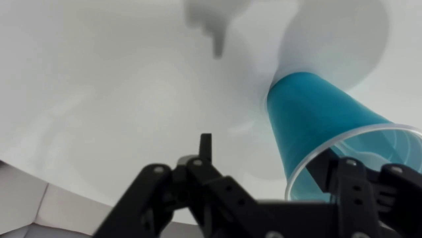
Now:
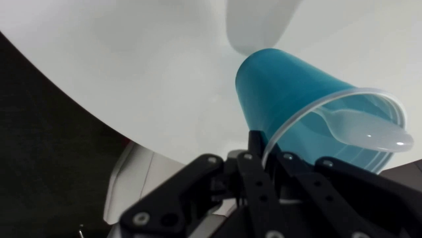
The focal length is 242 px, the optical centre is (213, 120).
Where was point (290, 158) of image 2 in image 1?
on the gripper
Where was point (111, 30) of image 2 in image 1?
out of view
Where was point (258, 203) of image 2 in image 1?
on the gripper
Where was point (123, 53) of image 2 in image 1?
out of view
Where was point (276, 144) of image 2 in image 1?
on the gripper
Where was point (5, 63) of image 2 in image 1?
out of view
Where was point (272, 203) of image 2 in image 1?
on the gripper
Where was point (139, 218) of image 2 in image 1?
on the gripper
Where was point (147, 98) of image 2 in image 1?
out of view
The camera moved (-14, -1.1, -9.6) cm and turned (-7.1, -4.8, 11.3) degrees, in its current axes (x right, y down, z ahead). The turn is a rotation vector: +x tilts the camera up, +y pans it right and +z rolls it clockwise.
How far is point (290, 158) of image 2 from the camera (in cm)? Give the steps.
Same point in image 1: it moves with the camera, so can't triangulate
Estimated depth ≈ 12.6 cm
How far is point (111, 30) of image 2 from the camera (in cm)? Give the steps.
Same point in image 1: out of view, so can't triangulate
Estimated depth ≈ 24.8 cm
